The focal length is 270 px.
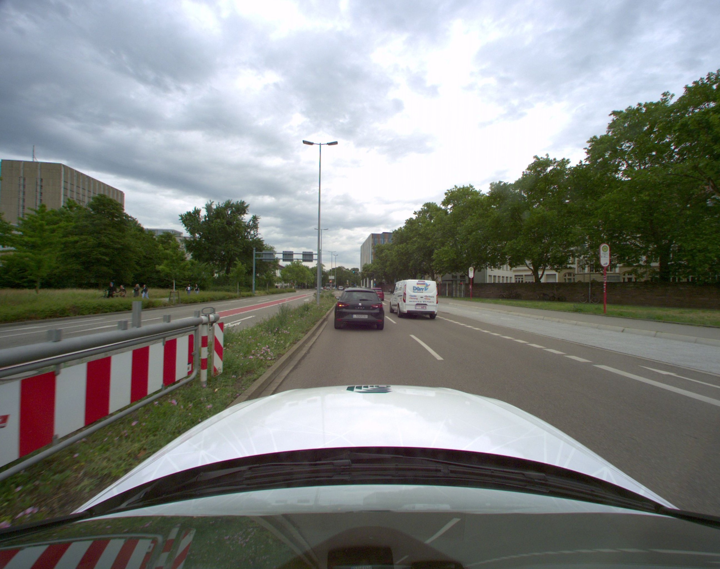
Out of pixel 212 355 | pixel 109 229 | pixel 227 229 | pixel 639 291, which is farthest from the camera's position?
pixel 227 229

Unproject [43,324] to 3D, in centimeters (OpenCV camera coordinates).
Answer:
(-1503, 190, 1258)

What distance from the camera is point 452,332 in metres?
9.38

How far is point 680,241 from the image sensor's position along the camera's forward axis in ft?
70.7

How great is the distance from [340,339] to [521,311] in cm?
1362

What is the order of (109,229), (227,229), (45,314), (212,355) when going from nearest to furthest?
(212,355)
(45,314)
(109,229)
(227,229)

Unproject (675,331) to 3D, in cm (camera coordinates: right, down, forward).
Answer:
(978, 152, 850)

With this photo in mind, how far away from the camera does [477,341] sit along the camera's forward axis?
24.9ft

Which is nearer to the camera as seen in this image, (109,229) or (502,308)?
(502,308)

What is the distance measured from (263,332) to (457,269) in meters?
48.2

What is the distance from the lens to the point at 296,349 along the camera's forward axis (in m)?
6.06

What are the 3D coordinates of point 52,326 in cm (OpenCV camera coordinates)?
(-1382, 188, 1192)

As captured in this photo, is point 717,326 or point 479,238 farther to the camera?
point 479,238

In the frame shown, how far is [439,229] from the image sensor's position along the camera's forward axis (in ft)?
139

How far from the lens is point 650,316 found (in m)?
11.6

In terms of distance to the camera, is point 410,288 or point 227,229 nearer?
point 410,288

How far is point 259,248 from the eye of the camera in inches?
2157

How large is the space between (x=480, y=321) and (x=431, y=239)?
34584 millimetres

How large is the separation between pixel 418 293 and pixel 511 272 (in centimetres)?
6212

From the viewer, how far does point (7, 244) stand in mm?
20223

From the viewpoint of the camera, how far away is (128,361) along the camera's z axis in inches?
98.9

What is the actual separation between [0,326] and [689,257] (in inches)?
1655

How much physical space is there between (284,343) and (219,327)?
251cm
